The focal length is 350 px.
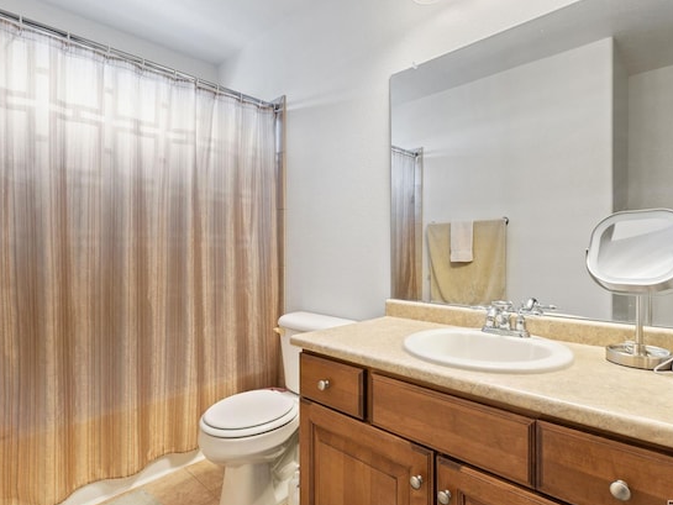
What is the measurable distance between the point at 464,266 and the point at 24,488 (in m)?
1.97

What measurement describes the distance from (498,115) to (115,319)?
1861mm

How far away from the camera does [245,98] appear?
2055 millimetres

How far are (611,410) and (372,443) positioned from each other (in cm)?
60

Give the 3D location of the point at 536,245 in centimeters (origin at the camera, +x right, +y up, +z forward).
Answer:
(71, 3, 119)

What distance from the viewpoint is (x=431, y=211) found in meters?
1.48

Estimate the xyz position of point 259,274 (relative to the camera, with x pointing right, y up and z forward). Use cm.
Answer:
(-45, -13, 209)

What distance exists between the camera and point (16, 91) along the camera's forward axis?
142 cm

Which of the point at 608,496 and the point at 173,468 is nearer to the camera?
the point at 608,496

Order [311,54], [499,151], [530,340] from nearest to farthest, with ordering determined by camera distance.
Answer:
[530,340] < [499,151] < [311,54]

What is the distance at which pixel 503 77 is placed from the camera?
4.13 ft

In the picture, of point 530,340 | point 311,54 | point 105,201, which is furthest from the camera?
point 311,54

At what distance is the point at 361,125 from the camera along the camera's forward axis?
1734 mm

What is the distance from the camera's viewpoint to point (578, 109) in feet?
3.58

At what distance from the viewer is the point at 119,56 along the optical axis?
1.64 meters

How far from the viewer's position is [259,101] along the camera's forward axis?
6.98 feet

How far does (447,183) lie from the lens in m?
1.42

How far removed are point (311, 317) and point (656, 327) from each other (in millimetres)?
1373

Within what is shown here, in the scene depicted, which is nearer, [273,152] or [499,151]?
[499,151]

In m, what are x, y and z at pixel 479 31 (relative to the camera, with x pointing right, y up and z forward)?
(0.56, 0.86, 1.32)

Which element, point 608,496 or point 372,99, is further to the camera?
point 372,99

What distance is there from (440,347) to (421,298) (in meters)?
0.34

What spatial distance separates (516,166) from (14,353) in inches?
80.6
